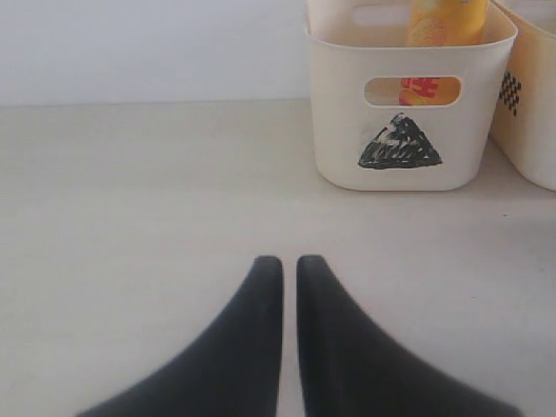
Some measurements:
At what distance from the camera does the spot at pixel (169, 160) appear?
55.9 cm
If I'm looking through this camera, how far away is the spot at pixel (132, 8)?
62.3 cm
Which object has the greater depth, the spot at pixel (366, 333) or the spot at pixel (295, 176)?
the spot at pixel (295, 176)
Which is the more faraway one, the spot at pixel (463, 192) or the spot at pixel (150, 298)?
the spot at pixel (463, 192)
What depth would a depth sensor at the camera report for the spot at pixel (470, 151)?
45.9 cm
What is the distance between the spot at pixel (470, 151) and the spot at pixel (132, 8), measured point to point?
43.0 cm
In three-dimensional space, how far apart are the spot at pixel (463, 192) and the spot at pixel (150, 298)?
29.7 cm
